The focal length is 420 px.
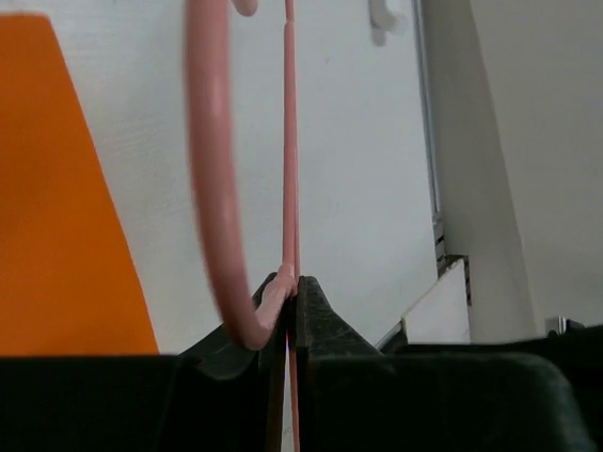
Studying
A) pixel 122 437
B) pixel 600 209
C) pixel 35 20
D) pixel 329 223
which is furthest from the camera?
pixel 600 209

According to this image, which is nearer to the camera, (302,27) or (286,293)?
(286,293)

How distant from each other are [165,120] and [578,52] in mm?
469

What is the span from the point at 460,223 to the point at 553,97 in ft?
0.689

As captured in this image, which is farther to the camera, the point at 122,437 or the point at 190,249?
the point at 190,249

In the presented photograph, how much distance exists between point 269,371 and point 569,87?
55.1 centimetres

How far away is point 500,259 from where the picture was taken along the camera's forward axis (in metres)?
0.614

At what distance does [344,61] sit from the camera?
401 millimetres

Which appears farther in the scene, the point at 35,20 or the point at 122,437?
the point at 35,20

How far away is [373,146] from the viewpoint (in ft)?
1.464

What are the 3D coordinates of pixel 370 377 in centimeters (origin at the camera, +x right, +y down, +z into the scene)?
(0.5, 1.2, 3.2)

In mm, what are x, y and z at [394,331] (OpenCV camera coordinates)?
(114, 129, 504)

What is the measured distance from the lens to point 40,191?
205 mm

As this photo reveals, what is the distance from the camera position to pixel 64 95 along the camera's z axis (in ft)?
0.681

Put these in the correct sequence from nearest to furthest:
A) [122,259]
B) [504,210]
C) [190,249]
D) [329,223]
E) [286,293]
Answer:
1. [286,293]
2. [122,259]
3. [190,249]
4. [329,223]
5. [504,210]

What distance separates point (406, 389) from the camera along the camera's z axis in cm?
3.1

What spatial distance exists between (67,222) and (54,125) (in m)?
0.048

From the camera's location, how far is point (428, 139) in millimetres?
557

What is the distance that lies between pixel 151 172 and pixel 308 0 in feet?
0.696

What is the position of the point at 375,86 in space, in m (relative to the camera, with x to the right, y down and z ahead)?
(0.078, -0.147, 0.443)

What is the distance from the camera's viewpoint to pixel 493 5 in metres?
0.502

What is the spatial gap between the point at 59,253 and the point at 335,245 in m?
0.249

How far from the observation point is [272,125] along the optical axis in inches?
13.23
